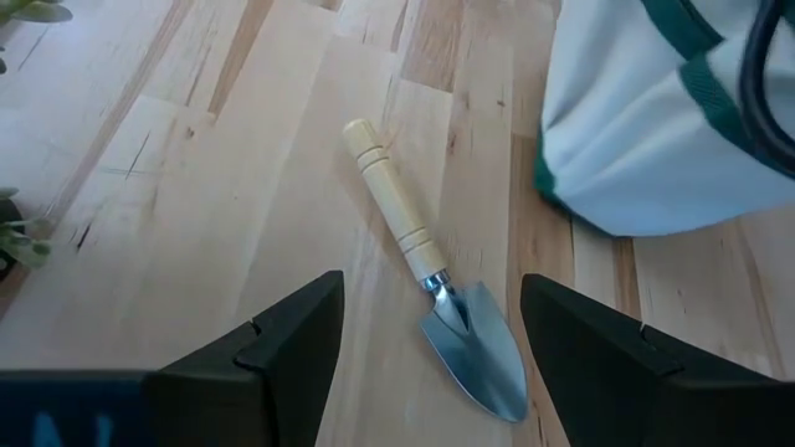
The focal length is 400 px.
please estimate depth for the wooden handle @ 365,148
(Unit: cm)
Around 21.6cm.
Does the ray from the fingers go within 2cm of the wooden handle @ 365,148?
No.
Where is the bag @ 652,165 left-right relative to the gripper fingers, and how far? (Unit: cm)
Right 10.8cm.
Would you say the wooden-handled trowel @ 465,327 is left or right of the gripper?
Right.
Looking down the gripper's axis, how far ahead of the tips is the bag @ 652,165? (Unit: cm)
Around 9.0cm.
How far does the hand have to reach forward to get level with the wooden-handled trowel @ 465,327? (Unit: cm)
Around 7.8cm.
